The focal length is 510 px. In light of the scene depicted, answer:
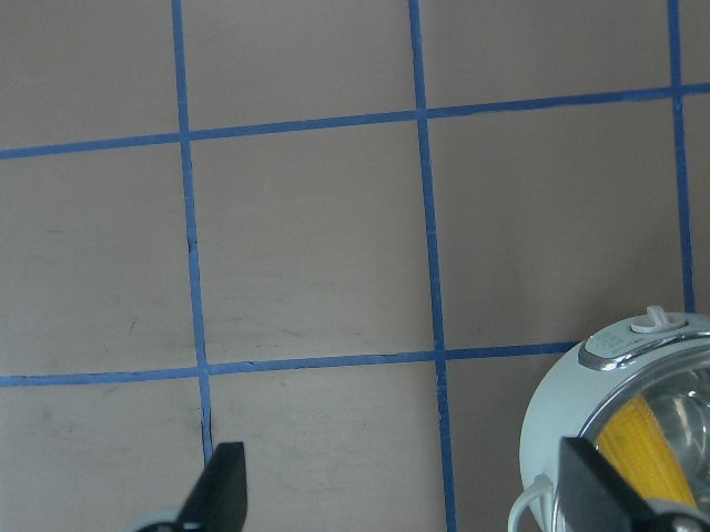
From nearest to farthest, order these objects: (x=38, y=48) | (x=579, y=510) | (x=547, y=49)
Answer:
1. (x=579, y=510)
2. (x=547, y=49)
3. (x=38, y=48)

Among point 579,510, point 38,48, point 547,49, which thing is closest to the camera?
point 579,510

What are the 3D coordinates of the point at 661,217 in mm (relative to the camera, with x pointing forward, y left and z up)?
(492, -290, 45)

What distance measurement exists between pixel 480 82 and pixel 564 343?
26.7 centimetres

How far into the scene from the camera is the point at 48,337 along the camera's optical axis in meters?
0.54

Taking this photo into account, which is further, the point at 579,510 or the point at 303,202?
the point at 303,202

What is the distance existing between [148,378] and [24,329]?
0.14 m

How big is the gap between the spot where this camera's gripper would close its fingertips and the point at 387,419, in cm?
36.5

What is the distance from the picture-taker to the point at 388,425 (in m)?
0.51

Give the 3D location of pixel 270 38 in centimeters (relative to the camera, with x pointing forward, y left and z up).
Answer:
(51.6, 9.0, 22.8)

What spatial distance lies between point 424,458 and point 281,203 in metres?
0.29

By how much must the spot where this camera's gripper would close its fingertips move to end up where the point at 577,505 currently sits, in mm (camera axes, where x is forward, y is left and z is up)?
(-28, -45, -4)

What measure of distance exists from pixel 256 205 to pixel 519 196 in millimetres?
261

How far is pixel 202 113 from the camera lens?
521 millimetres

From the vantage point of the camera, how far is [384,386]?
1.679 ft

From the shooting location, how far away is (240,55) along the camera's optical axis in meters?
0.52

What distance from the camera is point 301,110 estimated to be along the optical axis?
51.4 cm

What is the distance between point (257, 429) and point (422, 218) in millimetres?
270

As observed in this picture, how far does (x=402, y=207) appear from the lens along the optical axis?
1.669ft

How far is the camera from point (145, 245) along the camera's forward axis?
52.7cm

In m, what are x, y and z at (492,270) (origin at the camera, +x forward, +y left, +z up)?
(0.504, -0.130, -0.006)

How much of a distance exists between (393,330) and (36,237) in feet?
1.26

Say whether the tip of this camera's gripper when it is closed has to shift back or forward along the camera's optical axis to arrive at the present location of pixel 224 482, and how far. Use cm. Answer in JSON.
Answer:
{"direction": "back", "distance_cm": 3.7}

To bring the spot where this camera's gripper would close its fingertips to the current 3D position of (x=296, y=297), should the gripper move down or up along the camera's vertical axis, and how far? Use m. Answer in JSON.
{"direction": "up", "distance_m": 0.026}

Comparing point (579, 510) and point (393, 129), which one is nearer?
point (579, 510)

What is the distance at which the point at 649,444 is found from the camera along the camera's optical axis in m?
0.40
